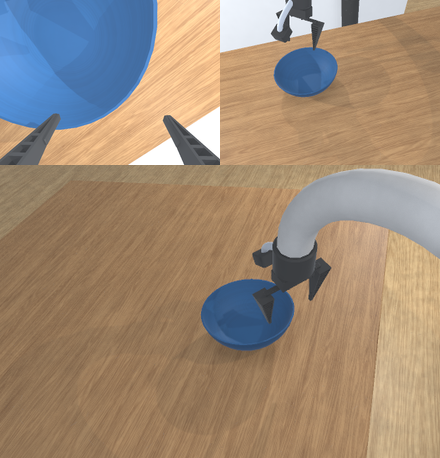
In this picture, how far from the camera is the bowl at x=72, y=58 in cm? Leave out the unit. 15.0
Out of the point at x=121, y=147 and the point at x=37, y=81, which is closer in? point at x=37, y=81
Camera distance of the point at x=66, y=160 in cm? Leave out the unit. 22.0
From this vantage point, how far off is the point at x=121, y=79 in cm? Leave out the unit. 12.2
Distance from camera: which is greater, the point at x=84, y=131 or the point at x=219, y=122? point at x=219, y=122
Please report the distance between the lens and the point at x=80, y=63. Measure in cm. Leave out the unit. 15.2
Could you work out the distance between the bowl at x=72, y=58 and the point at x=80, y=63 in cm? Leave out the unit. 1.3
